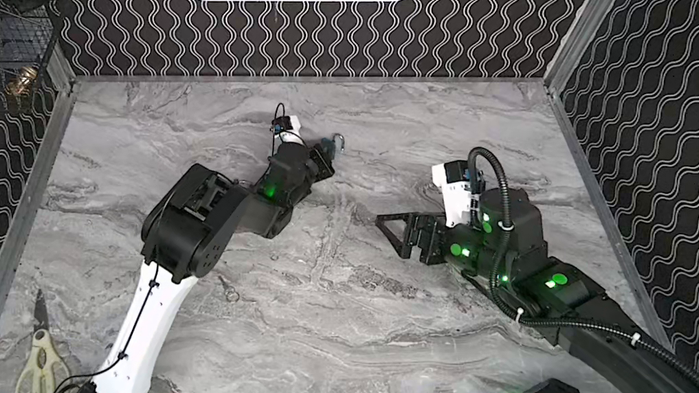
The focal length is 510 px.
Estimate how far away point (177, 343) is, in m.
0.86
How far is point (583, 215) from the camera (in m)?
1.00
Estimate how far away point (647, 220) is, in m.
0.94
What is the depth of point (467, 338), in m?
0.86
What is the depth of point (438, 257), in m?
0.71
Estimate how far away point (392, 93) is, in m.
1.22
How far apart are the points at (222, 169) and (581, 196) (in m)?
0.73
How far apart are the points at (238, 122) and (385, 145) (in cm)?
32.9
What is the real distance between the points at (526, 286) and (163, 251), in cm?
42.9
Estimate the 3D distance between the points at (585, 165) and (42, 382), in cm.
115.0
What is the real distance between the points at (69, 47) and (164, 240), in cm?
74.4
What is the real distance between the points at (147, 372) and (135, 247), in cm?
32.0
